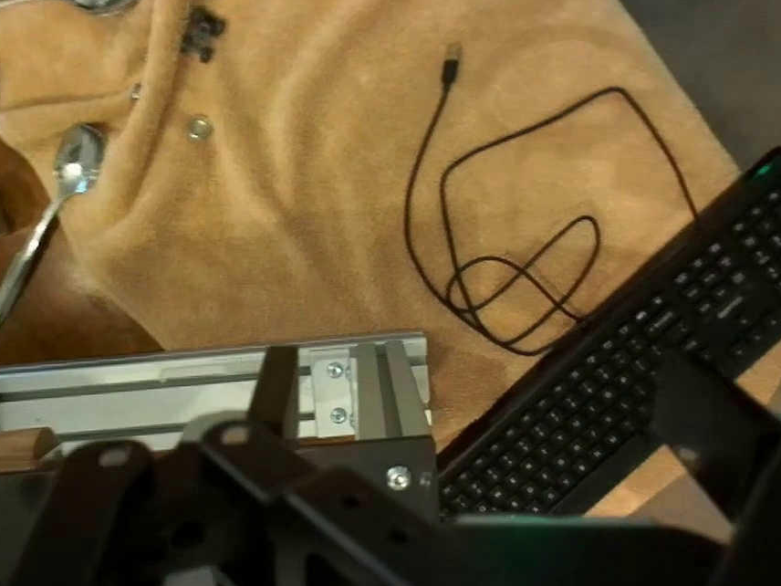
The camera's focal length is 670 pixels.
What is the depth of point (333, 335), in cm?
61.4
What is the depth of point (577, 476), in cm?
62.4
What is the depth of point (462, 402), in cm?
62.4
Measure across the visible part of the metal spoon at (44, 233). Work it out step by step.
True size ~ 19.0 cm
Opposite edges: (7, 315), (94, 128)
Apparent size = sqrt((94 - 7)**2 + (315 - 128)**2) = 206 px
